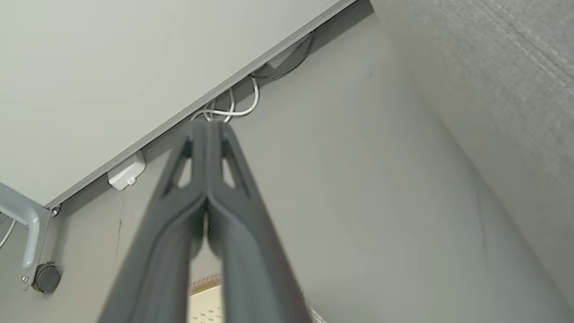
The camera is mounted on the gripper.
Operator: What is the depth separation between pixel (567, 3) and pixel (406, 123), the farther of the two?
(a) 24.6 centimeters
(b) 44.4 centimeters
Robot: (b) 44.4 centimeters
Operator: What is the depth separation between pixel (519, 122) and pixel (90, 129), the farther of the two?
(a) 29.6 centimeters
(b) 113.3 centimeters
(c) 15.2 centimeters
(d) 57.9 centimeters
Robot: (d) 57.9 centimeters
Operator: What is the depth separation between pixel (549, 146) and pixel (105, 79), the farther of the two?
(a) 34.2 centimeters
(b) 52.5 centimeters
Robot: (b) 52.5 centimeters
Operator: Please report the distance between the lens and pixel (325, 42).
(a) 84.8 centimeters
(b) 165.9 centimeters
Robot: (a) 84.8 centimeters
